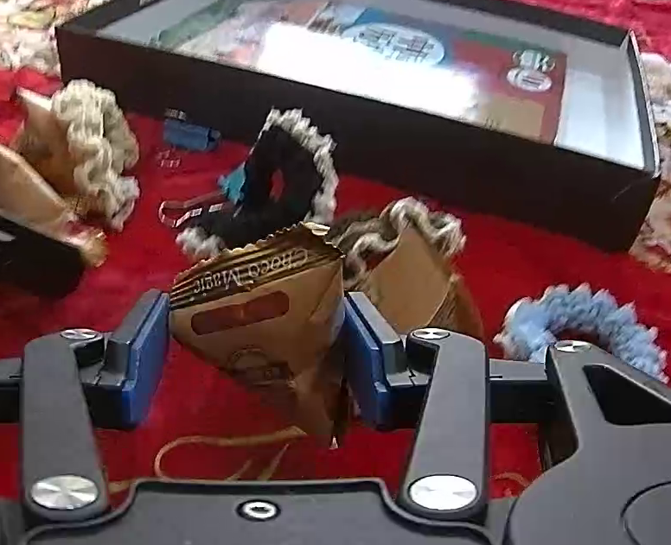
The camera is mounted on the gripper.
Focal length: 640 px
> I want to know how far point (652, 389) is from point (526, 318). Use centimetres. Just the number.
14.1
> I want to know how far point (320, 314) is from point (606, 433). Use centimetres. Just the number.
6.6
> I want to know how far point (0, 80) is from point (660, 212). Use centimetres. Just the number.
38.9
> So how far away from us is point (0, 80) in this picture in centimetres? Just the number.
34.6
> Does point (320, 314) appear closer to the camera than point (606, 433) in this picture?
No
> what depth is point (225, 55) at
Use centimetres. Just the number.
38.5
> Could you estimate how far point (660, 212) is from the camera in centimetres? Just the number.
30.9
